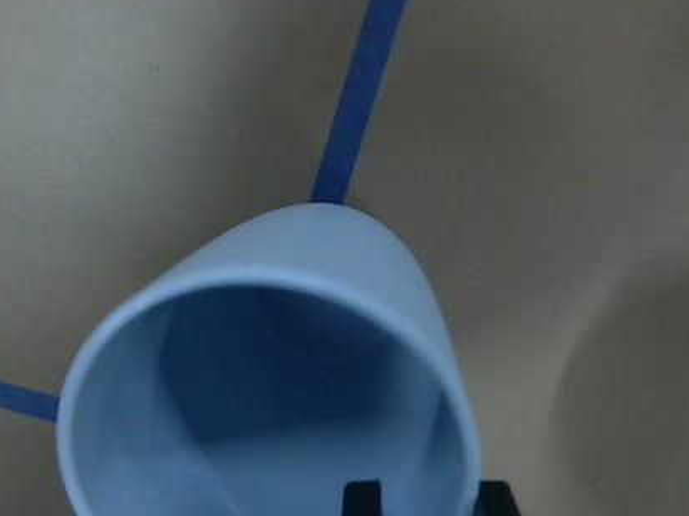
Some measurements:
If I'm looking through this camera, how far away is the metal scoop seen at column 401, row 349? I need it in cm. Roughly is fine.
Not found.
